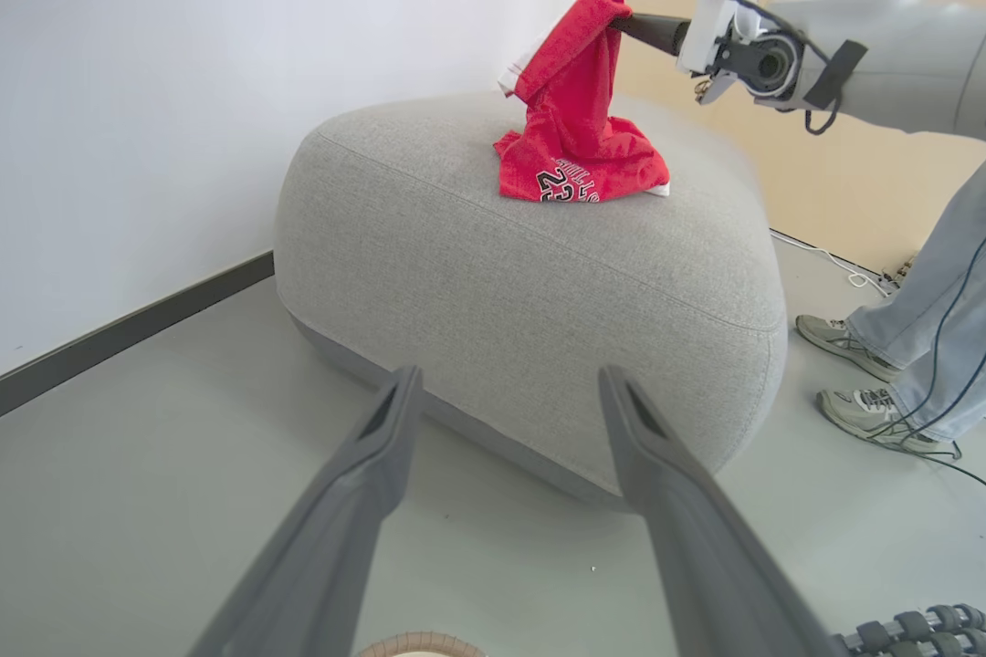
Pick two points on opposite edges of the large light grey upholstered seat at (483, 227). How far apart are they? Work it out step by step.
Physical span ≈ 51.9 cm
Opposite edges: (311, 132), (777, 389)
Span in pixels = √((777 - 311)² + (389 - 132)²) = 532 px
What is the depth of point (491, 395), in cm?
46.0
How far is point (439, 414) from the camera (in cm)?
53.4
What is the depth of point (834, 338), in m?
1.112
